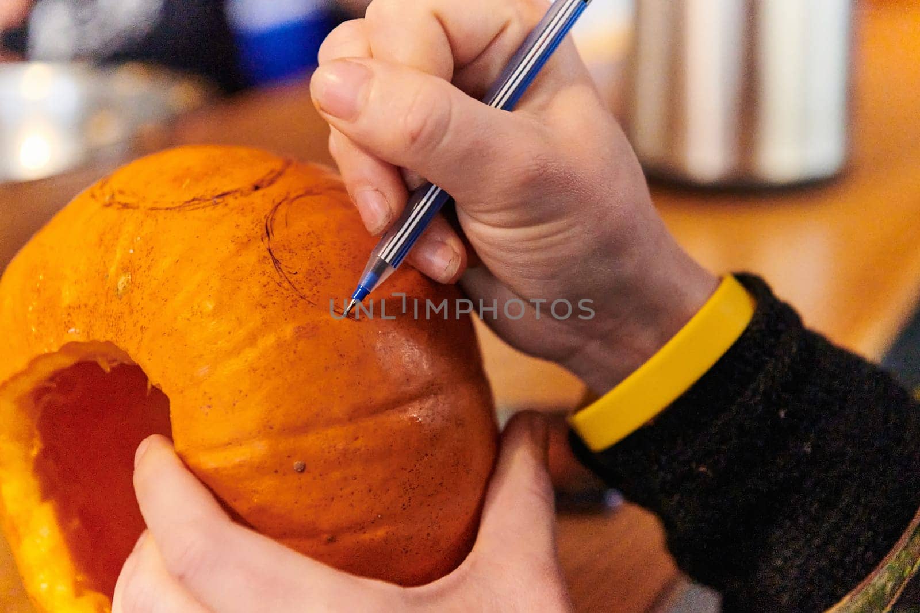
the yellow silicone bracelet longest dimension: 6.3 cm
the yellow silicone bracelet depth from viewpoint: 34.1 cm
